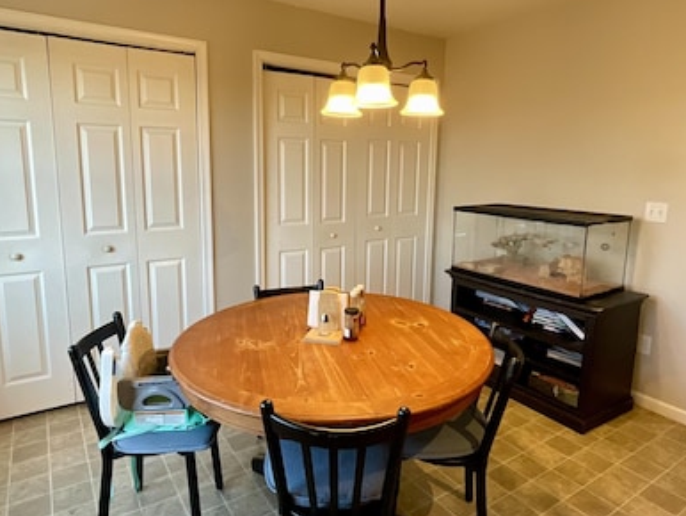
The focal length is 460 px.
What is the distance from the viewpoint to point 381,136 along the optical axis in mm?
3640

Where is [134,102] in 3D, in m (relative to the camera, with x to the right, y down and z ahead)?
(-1.23, -0.92, 2.64)

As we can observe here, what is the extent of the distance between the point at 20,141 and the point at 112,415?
1.65 m

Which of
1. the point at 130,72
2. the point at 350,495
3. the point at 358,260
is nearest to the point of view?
the point at 350,495

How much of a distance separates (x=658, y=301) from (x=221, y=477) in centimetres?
261

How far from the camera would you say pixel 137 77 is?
8.62 feet

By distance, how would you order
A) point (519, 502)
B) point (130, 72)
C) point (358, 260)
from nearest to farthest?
1. point (519, 502)
2. point (130, 72)
3. point (358, 260)

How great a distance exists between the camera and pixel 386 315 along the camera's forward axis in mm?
2164

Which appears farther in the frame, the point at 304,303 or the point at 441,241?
the point at 441,241

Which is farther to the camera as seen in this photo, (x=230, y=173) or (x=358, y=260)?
(x=358, y=260)

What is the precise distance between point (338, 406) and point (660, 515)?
164 cm

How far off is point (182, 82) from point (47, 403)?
2068 millimetres

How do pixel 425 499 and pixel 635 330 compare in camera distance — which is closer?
pixel 425 499

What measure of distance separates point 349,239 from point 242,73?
1449 mm

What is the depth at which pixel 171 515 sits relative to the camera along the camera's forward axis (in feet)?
6.43

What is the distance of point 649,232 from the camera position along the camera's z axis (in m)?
2.74

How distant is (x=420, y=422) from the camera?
137cm

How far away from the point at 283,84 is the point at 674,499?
10.3 feet

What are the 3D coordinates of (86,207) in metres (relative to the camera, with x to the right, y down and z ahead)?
(-1.48, -0.30, 2.60)

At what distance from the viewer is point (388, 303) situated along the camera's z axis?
235 centimetres

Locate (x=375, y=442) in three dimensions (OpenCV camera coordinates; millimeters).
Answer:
(85, 482, 1230)

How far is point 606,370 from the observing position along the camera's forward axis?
2.68 meters

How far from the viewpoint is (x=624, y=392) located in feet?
9.33
